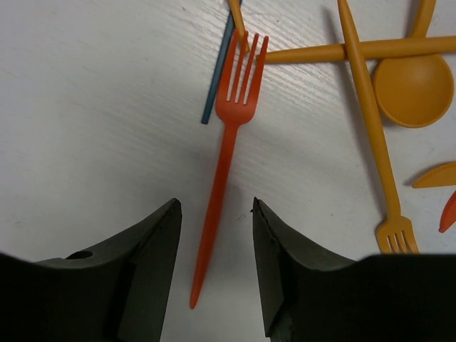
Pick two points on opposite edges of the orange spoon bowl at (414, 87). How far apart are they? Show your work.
Actual size: about 3.8 cm
Edges: (411, 57), (418, 127)
Apparent size = sqrt((418 - 411)^2 + (127 - 57)^2) = 70 px
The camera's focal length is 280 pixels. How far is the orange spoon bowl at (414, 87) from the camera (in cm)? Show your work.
Distance from the camera = focal length * actual size / apparent size = 280 * 3.8 / 70 = 15.2 cm
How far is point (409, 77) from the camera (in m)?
0.15
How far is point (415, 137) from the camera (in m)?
0.17
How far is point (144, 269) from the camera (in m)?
0.08
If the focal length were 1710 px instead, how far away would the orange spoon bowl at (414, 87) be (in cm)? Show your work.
Distance from the camera = focal length * actual size / apparent size = 1710 * 3.8 / 70 = 92.8 cm
